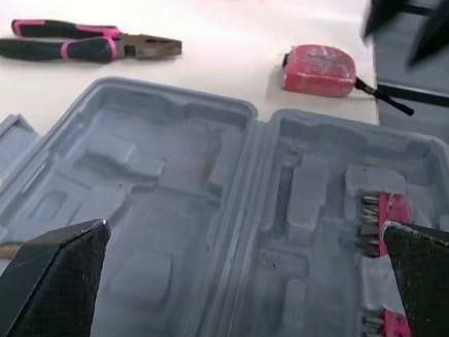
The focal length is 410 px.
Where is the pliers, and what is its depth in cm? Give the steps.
Location: (93, 43)
Opposite edges: (1, 39), (181, 44)
Size in pixels = √((181 − 1)² + (44 − 39)²) = 180 px
Physical size ≈ 15.3 cm
Distance = focal length × physical size ÷ size in pixels = 410 × 15.3 ÷ 180 = 34.9 cm
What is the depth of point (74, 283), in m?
0.08
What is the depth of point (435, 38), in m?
0.26
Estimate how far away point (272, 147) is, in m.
0.25
